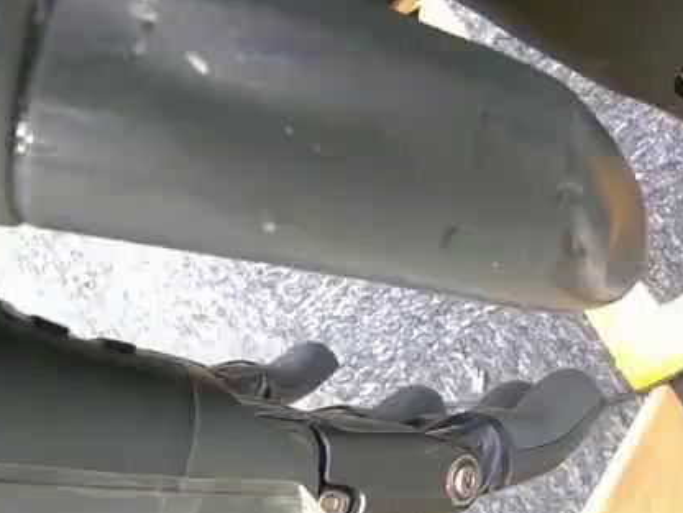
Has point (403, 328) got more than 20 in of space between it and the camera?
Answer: yes
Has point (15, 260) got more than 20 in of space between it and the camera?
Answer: yes
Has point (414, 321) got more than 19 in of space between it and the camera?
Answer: yes
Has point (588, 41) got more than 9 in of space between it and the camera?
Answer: no
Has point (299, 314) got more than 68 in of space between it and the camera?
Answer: no
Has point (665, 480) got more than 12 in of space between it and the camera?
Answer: yes
